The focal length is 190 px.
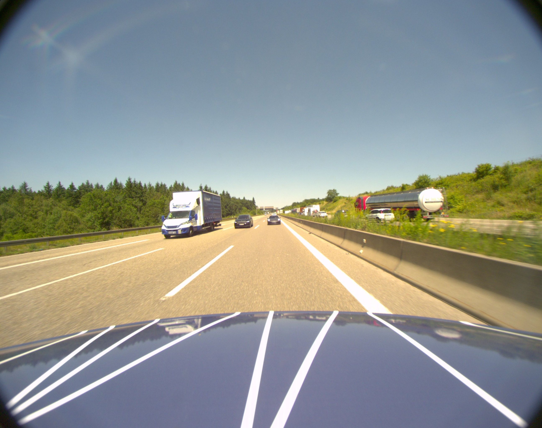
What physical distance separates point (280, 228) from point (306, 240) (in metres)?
10.4

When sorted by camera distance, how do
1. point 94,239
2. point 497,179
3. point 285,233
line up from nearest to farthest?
point 285,233 → point 94,239 → point 497,179

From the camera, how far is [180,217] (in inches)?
661

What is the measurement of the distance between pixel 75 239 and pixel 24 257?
14.8 ft

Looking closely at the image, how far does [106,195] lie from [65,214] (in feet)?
48.0

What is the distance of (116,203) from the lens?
6792cm

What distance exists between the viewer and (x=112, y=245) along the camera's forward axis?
13404 millimetres

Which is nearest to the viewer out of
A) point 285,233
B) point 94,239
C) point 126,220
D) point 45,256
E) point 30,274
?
point 30,274

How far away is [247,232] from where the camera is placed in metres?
17.5

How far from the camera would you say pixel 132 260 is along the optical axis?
7699 millimetres

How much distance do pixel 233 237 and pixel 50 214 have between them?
3106 inches

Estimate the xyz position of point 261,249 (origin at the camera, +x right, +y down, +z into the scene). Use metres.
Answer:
(-0.47, 1.56, 8.91)

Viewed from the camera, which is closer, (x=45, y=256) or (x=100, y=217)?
(x=45, y=256)

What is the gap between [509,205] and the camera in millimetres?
21608

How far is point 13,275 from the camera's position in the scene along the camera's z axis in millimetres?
6270

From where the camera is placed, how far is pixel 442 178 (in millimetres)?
35168

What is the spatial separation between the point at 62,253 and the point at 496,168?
162 ft

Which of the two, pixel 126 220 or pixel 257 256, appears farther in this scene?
pixel 126 220

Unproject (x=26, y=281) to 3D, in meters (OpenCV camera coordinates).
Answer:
(-7.07, 1.88, 5.49)

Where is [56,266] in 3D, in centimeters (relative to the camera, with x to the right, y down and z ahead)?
(-812, 191, 717)

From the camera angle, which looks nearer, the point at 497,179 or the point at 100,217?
the point at 497,179

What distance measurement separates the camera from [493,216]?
19966 millimetres

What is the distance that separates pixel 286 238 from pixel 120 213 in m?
74.6
